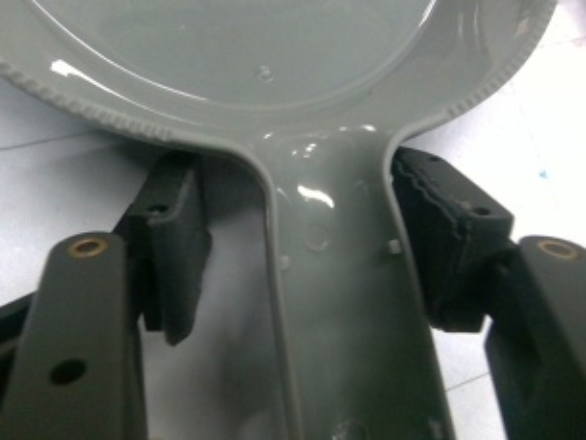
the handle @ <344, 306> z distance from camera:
3in
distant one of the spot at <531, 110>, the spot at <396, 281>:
the spot at <531, 110>
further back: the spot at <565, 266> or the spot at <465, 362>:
the spot at <465, 362>
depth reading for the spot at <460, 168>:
5in
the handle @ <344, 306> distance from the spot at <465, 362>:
2in
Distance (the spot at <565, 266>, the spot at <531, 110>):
3in
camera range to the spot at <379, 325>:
3in
